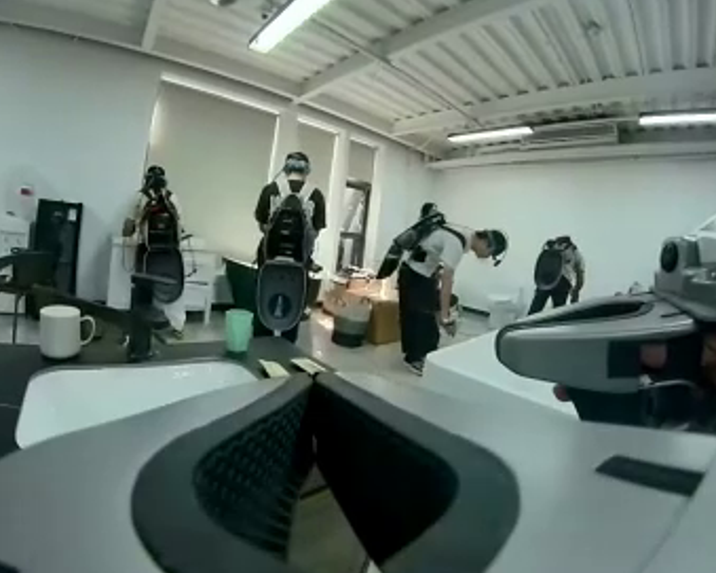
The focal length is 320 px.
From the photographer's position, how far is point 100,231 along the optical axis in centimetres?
243.4

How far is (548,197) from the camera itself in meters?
4.37

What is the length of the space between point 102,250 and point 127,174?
806 millimetres

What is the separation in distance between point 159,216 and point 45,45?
2.15m

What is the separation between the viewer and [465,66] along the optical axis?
272.0cm

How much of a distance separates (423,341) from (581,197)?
3297 mm

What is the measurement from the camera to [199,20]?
1.97m

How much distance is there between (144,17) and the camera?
181.9 cm

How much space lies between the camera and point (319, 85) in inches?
121.11

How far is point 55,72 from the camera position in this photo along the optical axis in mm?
1699

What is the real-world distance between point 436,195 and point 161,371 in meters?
5.54

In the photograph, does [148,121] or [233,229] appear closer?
[148,121]

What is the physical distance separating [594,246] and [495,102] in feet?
7.78

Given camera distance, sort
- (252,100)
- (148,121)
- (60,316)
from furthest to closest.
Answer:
(252,100)
(148,121)
(60,316)

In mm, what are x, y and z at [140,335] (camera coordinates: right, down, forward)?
(-447, 119, 582)

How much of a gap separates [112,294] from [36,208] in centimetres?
102.0

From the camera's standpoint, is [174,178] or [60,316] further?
[174,178]

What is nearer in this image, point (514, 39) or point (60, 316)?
point (60, 316)

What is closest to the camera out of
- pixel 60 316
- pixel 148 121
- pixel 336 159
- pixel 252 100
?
pixel 60 316

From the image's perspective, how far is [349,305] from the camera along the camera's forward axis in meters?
3.09

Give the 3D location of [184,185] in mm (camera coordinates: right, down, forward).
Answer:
(-1856, -1055, 2979)

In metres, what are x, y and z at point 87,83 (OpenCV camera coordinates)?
(-2.530, -1.841, 1.947)

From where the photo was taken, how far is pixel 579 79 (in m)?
2.58
